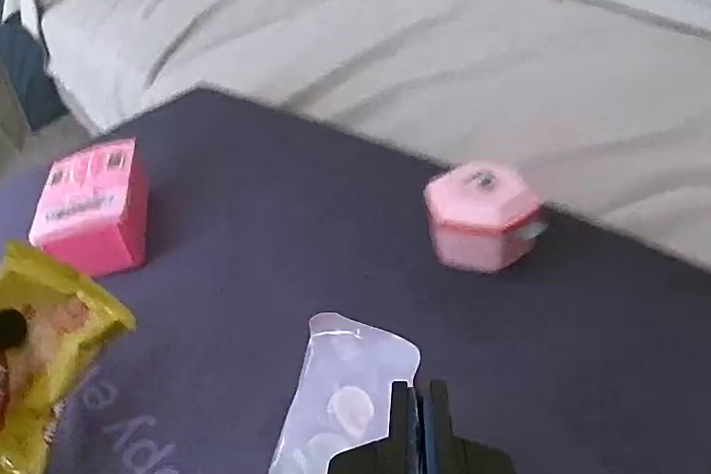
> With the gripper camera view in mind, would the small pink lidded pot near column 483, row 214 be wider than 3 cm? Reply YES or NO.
YES
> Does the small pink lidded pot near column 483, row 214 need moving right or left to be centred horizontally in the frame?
Left
